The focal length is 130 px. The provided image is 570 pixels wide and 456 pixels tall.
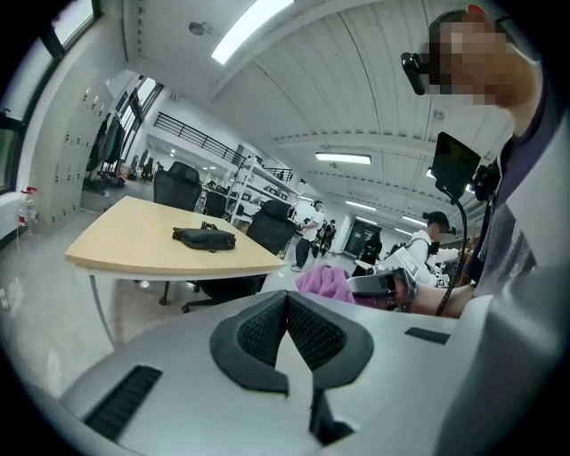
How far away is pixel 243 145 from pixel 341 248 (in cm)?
525.0

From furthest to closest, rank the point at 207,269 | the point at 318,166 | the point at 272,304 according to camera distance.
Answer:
the point at 318,166
the point at 207,269
the point at 272,304

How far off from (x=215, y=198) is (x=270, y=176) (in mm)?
1356

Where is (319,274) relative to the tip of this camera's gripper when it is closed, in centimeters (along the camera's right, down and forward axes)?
(4.5, 2.2, 9.0)

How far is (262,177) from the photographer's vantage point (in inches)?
128.28

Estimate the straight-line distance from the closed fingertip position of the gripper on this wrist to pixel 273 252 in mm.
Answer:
1019

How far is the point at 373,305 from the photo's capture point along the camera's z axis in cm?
16.7

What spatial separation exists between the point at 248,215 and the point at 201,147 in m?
2.905

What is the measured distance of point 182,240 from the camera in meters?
0.513

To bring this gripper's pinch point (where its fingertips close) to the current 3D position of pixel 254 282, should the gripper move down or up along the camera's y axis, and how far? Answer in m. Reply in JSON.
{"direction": "down", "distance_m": 0.334}

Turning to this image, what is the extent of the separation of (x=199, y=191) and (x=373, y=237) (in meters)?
3.587

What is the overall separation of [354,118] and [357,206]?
3.684 m

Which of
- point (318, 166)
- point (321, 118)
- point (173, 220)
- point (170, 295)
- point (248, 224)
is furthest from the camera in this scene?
point (318, 166)

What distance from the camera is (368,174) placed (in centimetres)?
304.7

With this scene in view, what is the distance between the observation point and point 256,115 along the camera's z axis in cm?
238.2

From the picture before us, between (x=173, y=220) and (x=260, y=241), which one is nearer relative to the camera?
(x=173, y=220)

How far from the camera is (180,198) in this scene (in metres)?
1.122

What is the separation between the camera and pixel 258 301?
8.9 cm

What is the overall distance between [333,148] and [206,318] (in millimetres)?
3266

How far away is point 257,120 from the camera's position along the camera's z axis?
2.563 meters

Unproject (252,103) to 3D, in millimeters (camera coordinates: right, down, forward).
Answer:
(-639, -2383, 2025)

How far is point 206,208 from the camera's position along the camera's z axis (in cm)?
248.6

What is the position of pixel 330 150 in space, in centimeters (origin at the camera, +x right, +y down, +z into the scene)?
(102.1, -170.6, 271.1)

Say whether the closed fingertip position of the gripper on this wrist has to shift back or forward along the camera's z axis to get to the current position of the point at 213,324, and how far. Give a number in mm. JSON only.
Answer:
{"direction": "back", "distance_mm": 52}

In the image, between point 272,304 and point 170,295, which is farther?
point 170,295

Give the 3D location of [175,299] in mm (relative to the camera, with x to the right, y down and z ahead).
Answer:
(-966, 647, 903)

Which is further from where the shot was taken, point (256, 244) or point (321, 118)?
point (321, 118)
